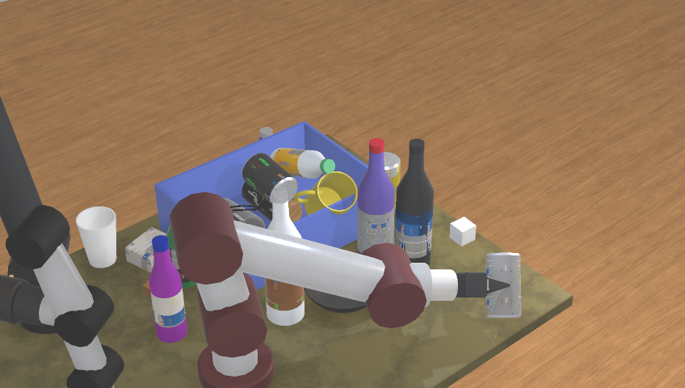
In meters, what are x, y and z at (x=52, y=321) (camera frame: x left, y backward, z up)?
(0.484, -1.897, -0.213)

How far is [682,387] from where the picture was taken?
122.95 inches

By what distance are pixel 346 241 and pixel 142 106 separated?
207.4cm

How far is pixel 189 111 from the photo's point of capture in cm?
428.1

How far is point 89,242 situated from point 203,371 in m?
0.427

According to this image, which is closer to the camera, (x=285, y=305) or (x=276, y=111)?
(x=285, y=305)

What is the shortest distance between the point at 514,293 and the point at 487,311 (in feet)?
0.205

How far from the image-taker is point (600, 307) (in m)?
3.387

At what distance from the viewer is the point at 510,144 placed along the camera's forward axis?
13.422 ft

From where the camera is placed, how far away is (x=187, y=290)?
2.329 meters

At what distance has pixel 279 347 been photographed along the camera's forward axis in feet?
7.192

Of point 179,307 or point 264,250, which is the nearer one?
point 264,250

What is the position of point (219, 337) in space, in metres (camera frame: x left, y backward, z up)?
(0.216, -1.994, -0.252)

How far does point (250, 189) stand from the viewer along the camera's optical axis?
2508 mm

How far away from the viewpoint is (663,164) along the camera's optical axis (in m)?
3.983

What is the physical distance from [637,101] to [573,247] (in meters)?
0.960

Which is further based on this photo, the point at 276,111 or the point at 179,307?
the point at 276,111
